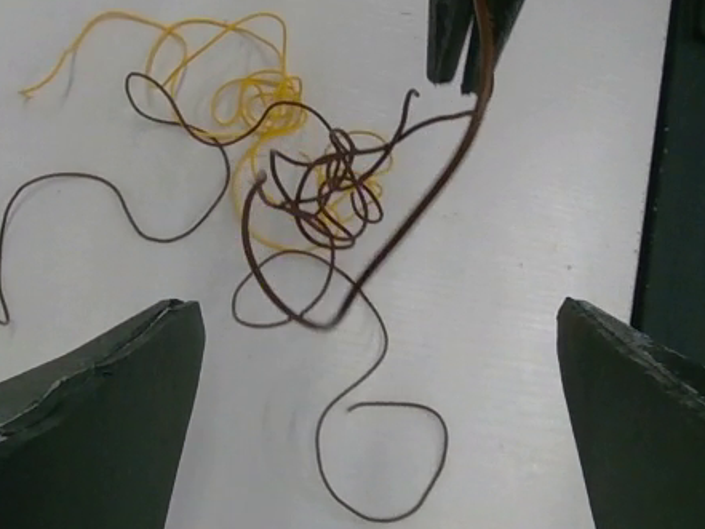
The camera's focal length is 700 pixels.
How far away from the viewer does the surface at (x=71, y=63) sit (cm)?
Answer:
41
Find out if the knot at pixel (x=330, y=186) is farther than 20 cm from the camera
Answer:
Yep.
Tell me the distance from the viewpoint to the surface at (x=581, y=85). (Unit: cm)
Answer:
42
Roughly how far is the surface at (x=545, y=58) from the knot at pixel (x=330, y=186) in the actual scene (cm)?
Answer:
16
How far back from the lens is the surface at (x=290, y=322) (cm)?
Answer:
39
